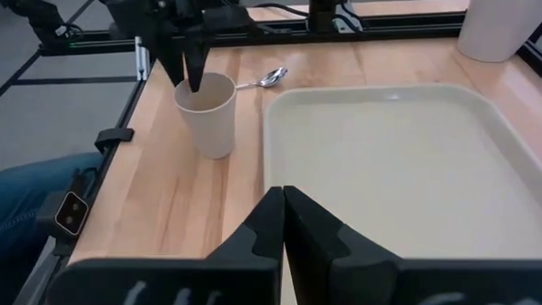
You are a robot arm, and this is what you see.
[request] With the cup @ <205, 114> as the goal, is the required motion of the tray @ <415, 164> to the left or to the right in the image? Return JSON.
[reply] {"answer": "left"}
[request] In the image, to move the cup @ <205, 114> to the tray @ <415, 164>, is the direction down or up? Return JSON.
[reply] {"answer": "down"}
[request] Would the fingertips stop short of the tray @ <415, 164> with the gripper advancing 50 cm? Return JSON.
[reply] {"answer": false}
